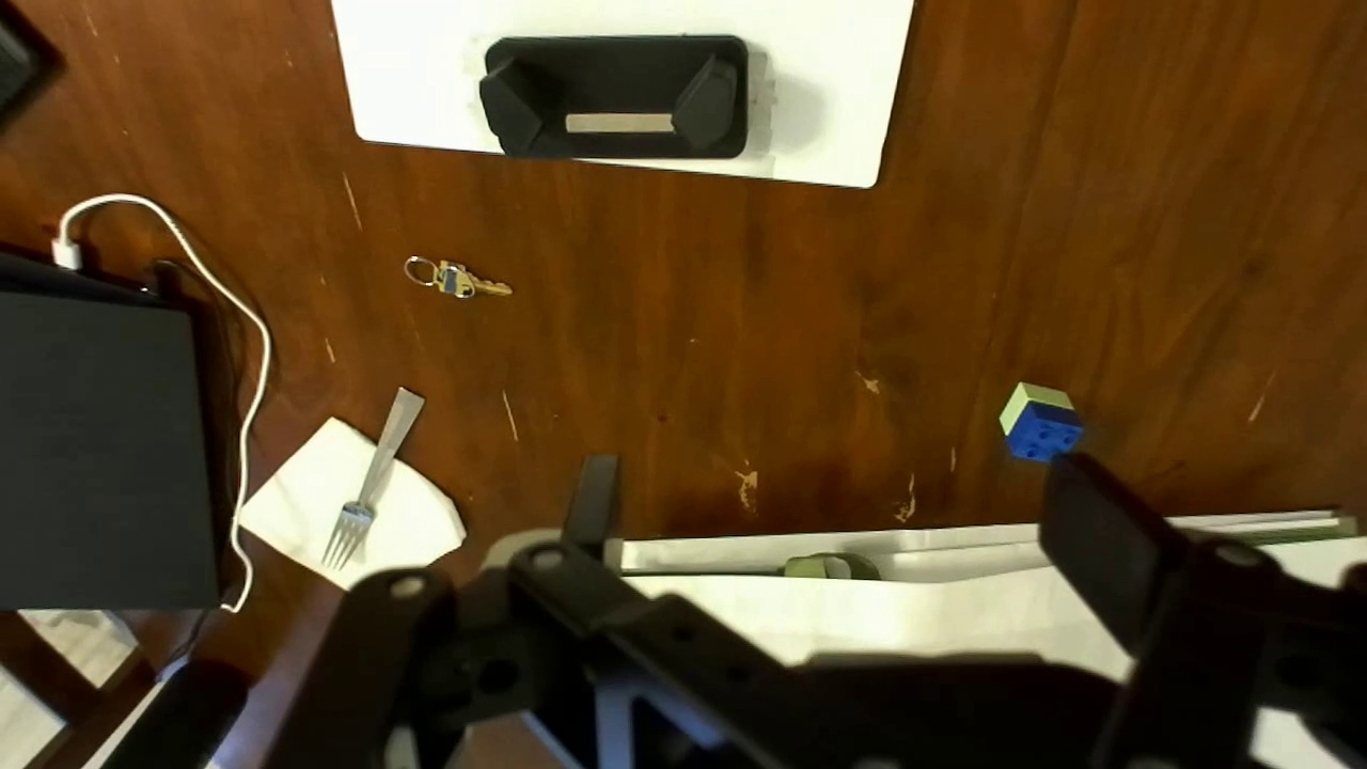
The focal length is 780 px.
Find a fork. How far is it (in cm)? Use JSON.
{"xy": [375, 482], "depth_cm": 62.5}
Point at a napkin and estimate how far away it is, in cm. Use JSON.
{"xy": [422, 522], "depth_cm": 64.6}
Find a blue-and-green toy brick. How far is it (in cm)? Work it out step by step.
Pixel: (1041, 425)
Endpoints: (1000, 416), (1083, 433)
Size in the image = sqrt((1083 - 1000)**2 + (433 - 416)**2) = 85 px
Actual size ~ 5.2 cm
Depth = focal length * actual size / size in the image = 780 * 5.2 / 85 = 47.7 cm
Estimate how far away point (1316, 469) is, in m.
0.537
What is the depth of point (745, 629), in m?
0.613
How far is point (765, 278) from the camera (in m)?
0.489
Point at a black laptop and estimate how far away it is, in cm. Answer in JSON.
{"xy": [95, 449], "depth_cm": 57.6}
